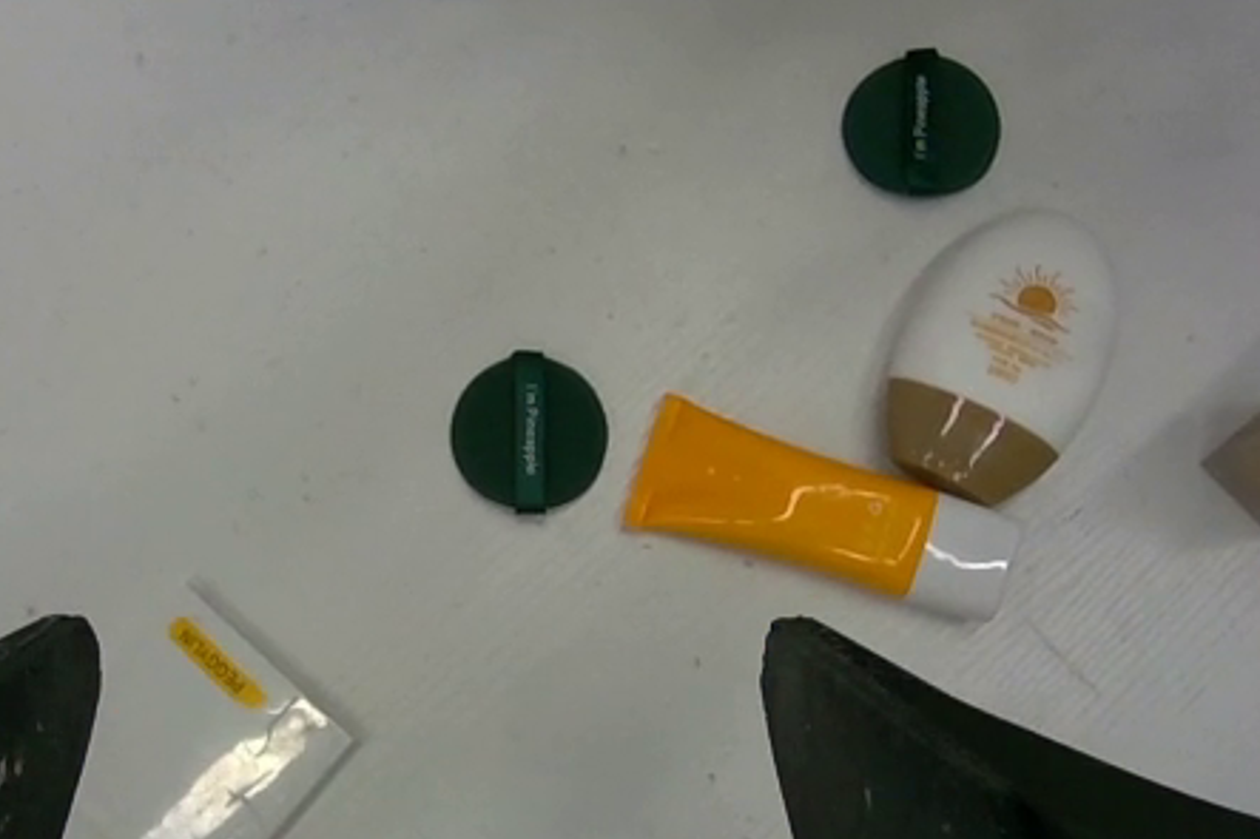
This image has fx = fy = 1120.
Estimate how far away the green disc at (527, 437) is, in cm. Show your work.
True size ≈ 5.1 cm
Edges: (487, 498), (572, 371)
Size in the image = √((572 − 487)² + (498 − 371)²) = 153 px
Depth = focal length × true size / size in the image = 1120 × 5.1 / 153 = 37.3 cm
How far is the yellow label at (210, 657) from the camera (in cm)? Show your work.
True size ≈ 4.0 cm
Edges: (174, 621), (261, 707)
Size in the image = √((261 − 174)² + (707 − 621)²) = 122 px
Depth = focal length × true size / size in the image = 1120 × 4.0 / 122 = 36.7 cm
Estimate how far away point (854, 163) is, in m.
0.372
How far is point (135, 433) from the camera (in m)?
0.381
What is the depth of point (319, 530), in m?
0.370
